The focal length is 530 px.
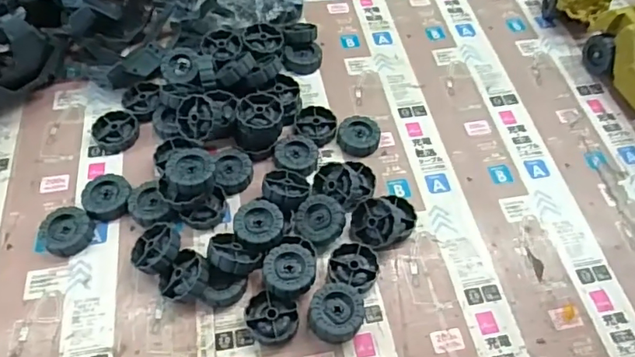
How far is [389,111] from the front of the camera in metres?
0.503

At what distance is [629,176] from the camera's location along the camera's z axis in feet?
1.532

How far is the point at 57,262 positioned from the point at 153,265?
8.6 centimetres

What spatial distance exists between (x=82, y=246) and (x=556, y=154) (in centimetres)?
41.5

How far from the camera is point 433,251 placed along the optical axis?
16.64 inches

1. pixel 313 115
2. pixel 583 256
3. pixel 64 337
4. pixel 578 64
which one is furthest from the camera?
pixel 578 64

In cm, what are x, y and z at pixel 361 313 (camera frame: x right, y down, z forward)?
(3.0, 9.4, 36.6)

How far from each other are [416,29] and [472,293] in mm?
304

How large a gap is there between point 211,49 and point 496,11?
0.323 meters

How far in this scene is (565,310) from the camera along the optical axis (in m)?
0.396

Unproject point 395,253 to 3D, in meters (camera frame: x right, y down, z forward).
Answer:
(0.062, 0.060, 0.419)

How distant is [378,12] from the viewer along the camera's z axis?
0.586m

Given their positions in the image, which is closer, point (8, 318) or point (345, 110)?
point (8, 318)

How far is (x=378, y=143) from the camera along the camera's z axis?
0.476 m

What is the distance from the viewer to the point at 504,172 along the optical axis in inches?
18.45

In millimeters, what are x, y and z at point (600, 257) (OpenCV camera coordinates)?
(229, 64, 420)

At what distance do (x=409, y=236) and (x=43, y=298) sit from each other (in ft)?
0.937

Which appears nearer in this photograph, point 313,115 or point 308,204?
point 308,204

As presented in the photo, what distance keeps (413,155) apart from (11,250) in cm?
34.2

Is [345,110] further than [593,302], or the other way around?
[345,110]

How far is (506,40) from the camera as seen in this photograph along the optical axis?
22.46 inches

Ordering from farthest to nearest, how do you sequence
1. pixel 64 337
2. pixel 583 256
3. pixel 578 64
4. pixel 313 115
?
pixel 578 64
pixel 313 115
pixel 583 256
pixel 64 337

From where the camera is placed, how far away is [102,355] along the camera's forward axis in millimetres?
369
